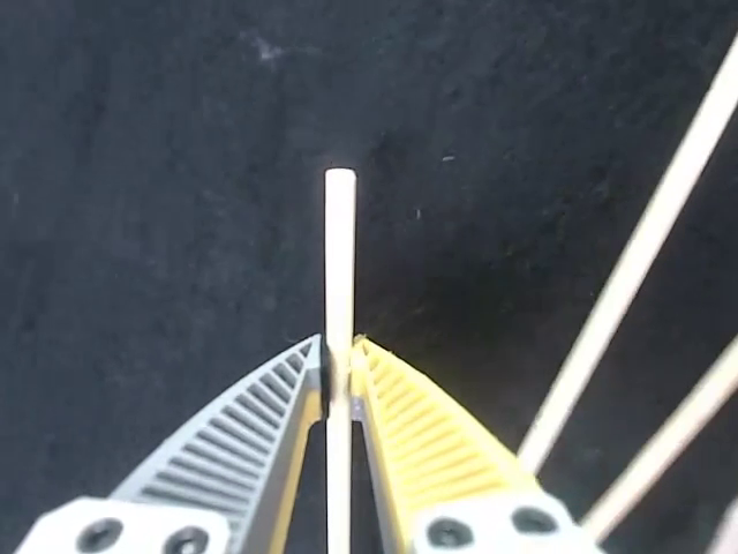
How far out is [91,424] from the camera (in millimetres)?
146

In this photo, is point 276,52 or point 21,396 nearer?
point 276,52

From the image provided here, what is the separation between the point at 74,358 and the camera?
0.138 metres

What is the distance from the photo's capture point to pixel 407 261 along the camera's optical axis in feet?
0.412

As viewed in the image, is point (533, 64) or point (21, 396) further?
point (21, 396)

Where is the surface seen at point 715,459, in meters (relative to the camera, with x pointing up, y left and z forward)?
(-0.053, -0.101, 0.147)

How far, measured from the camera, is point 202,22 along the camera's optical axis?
106 millimetres

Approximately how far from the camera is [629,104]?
0.111 metres

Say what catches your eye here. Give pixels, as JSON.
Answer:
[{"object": "pale chopstick", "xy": [340, 231]}]

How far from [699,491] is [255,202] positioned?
15.0cm

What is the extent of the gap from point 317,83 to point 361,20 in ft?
0.049

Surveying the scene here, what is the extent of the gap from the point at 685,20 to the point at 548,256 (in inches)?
2.16

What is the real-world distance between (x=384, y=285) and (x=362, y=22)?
0.058 m

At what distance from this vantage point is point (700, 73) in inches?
4.26

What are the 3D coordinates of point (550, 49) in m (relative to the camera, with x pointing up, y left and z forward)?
(0.045, -0.039, 0.107)

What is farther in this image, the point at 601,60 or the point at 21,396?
the point at 21,396

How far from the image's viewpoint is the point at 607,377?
0.450 feet

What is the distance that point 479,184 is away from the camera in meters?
0.118
